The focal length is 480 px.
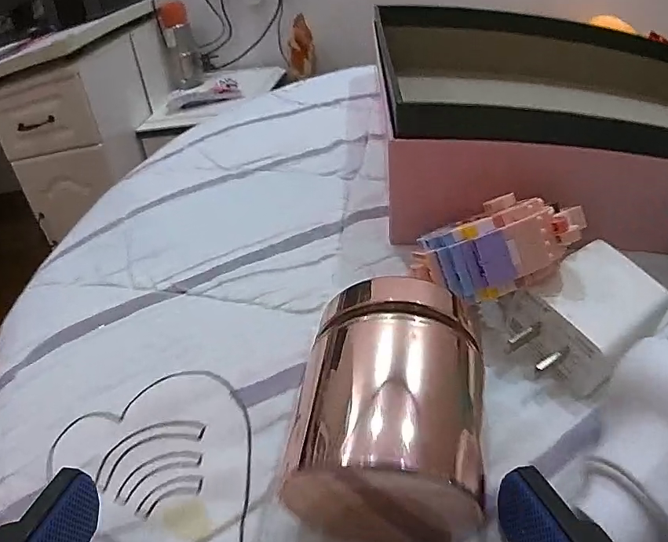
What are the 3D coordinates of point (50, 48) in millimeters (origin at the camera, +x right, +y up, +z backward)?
(-561, 481, -794)

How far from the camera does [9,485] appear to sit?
112mm

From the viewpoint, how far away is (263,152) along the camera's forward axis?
263 millimetres

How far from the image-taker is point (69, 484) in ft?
0.281

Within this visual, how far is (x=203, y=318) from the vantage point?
0.537 ft

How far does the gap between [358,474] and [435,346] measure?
1.36 inches

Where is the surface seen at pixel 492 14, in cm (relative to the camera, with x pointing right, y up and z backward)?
(12.7, 20.5, -33.0)

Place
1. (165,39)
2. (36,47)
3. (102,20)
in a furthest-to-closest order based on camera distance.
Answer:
(165,39) > (102,20) > (36,47)

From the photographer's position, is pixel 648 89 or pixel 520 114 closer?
pixel 520 114

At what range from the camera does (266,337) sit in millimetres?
156

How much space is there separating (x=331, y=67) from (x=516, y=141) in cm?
126.5

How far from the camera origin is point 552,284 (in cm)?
14.2

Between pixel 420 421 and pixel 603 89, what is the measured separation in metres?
0.378

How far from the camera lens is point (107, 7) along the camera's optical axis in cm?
96.6

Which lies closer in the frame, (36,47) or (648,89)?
(648,89)

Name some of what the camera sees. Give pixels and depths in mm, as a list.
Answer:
- shiny rose-gold metal canister (388, 409): 91 mm

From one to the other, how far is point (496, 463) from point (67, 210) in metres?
1.208

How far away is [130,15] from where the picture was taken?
3.297 ft
